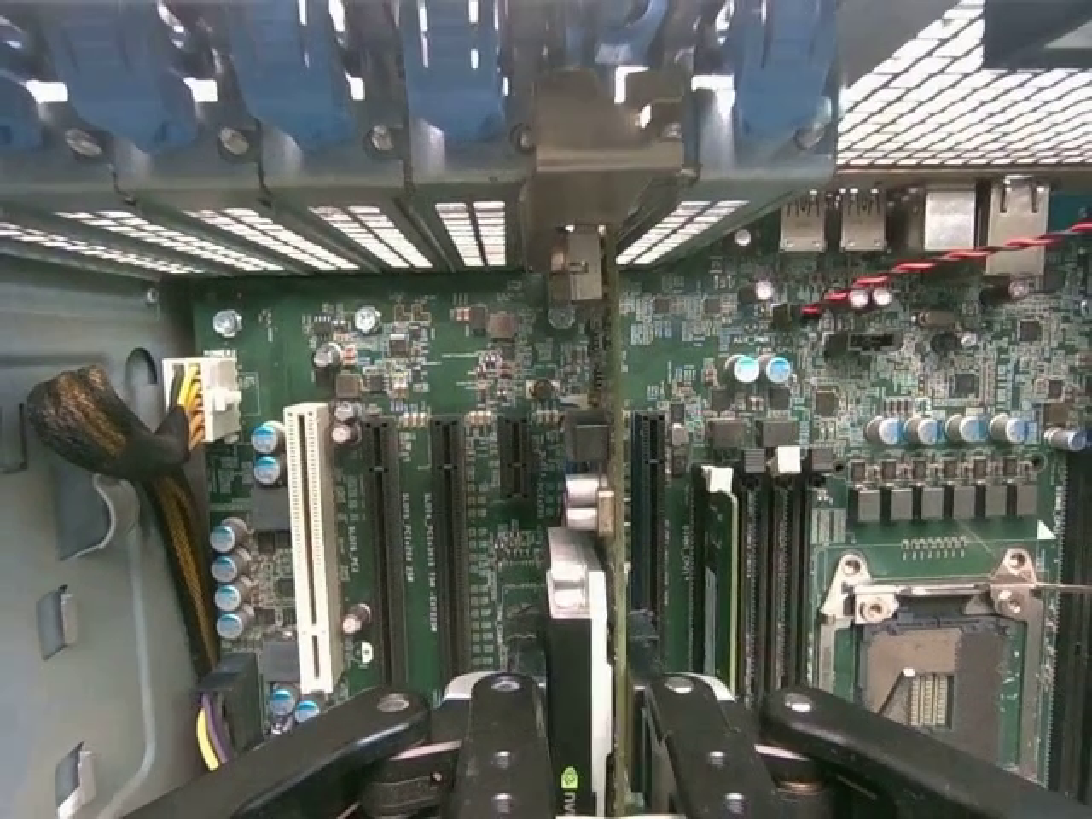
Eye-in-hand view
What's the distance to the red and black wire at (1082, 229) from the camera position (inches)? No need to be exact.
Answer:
6
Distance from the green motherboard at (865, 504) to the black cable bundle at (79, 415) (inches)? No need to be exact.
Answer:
8
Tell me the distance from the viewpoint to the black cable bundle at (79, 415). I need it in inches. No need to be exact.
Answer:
5
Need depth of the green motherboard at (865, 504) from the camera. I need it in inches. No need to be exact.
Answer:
8
